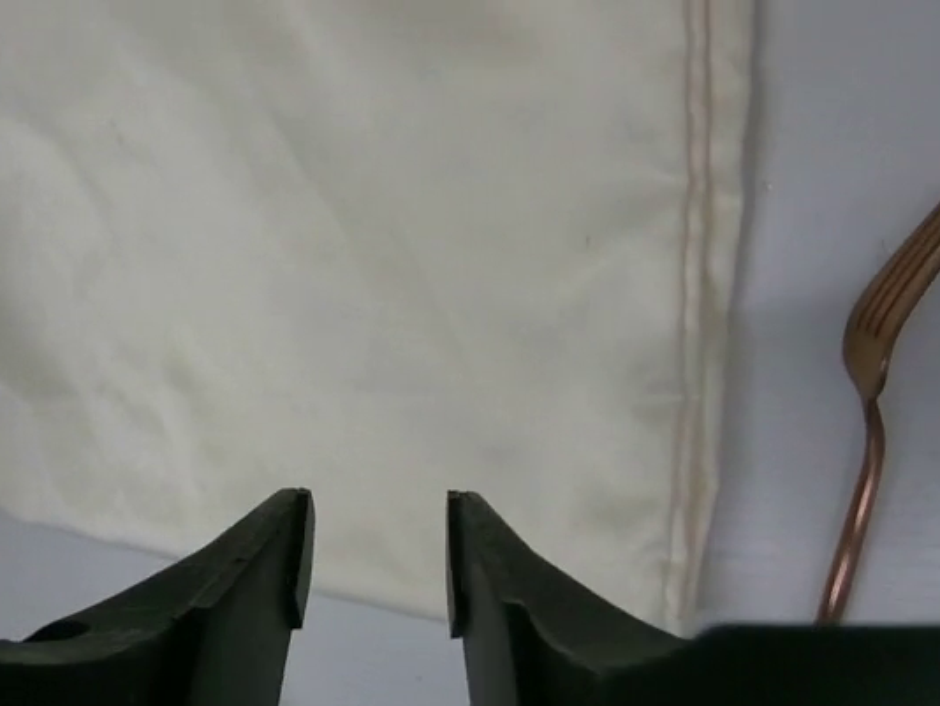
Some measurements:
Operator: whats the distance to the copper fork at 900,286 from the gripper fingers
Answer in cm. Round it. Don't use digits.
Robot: Sixteen centimetres
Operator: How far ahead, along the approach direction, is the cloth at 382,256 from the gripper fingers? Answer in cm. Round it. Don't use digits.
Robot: Fourteen centimetres
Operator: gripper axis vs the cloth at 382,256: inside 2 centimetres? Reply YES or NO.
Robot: NO
